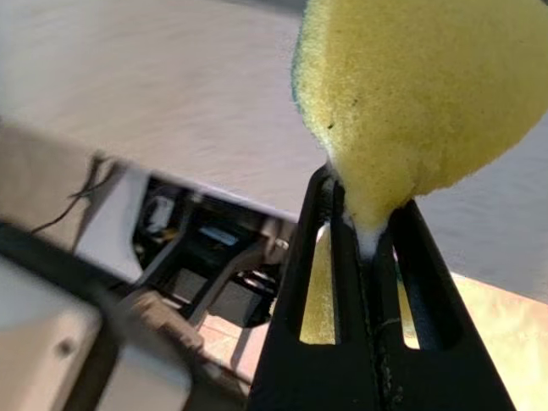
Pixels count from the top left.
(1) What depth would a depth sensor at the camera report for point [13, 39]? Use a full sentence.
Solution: The distance from the camera to point [13, 39] is 12.0 inches.
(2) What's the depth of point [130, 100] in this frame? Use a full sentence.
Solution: Point [130, 100] lies at roughly 11.6 inches from the camera.
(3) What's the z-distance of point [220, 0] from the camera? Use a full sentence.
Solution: Seen from the camera, point [220, 0] lies at a depth of 10.4 inches.
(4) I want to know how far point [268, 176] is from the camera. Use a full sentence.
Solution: Point [268, 176] sits 11.2 inches from the camera.
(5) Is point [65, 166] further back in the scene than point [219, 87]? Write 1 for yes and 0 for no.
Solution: 1
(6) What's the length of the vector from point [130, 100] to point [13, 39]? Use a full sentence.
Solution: From point [130, 100] to point [13, 39] it is 2.9 inches.
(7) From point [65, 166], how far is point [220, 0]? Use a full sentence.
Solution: The vector from point [65, 166] to point [220, 0] has a length of 48.9 inches.
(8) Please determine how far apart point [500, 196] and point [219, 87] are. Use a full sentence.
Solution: From point [500, 196] to point [219, 87] it is 5.8 inches.
